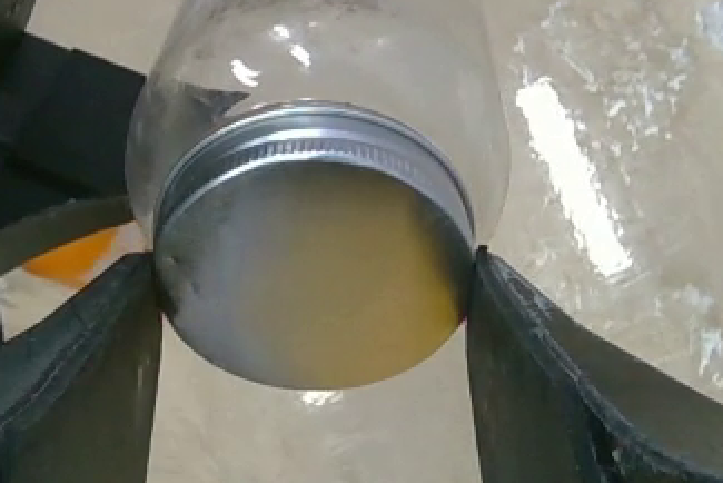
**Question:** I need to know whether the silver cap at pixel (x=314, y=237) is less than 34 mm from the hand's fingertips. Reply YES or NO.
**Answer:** YES

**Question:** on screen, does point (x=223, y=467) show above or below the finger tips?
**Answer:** below

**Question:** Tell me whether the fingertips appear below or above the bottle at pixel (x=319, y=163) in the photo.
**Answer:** below

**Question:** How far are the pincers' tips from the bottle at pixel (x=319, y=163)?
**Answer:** 0.028 m

